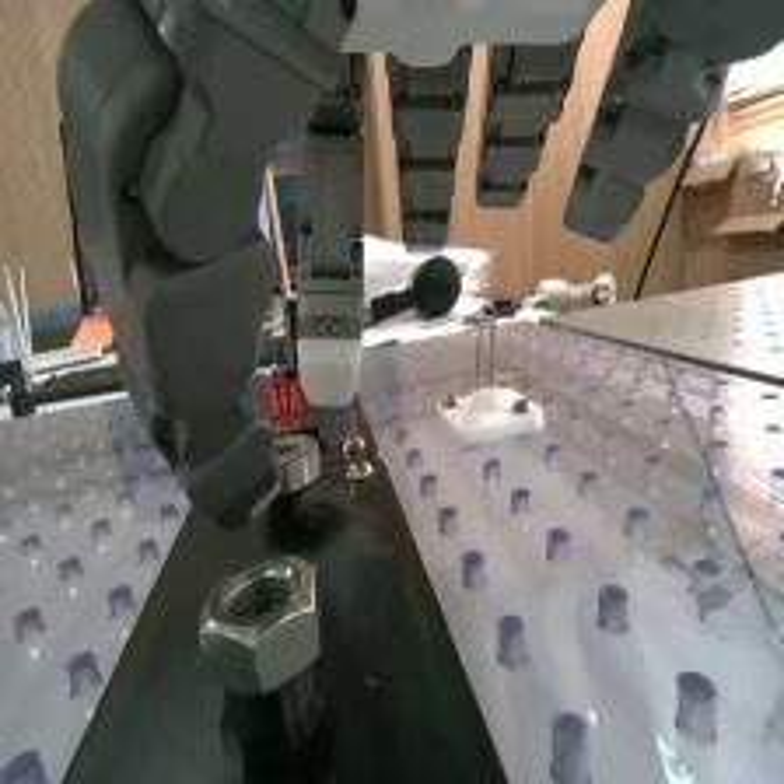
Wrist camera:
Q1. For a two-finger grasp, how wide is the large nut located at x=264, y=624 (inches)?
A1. 0.7

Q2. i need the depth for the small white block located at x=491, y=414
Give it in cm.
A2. 20.6

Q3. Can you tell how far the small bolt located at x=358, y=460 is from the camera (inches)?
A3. 7.0

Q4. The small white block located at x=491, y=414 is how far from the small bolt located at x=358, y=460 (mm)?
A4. 63

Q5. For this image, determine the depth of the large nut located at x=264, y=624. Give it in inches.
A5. 2.9

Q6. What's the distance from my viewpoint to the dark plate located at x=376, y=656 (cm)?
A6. 9.1

